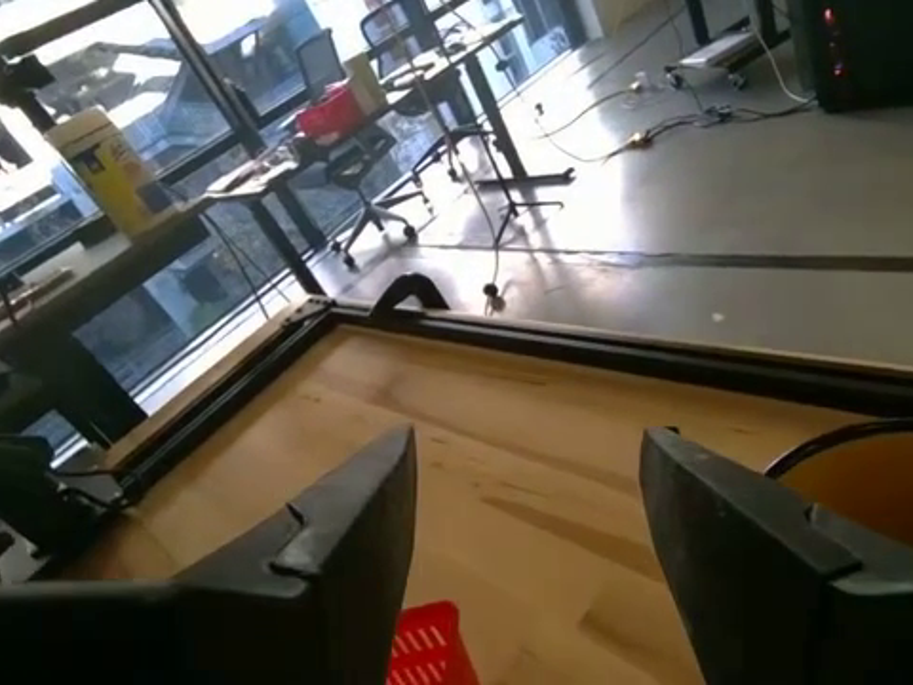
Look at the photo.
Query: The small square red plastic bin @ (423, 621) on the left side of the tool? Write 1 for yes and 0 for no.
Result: 1
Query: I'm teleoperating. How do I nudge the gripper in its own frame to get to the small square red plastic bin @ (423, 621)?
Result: left: 38 mm; down: 174 mm; forward: 136 mm
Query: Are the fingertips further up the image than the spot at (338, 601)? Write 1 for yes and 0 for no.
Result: 1
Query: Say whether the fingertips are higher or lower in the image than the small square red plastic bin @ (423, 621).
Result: higher
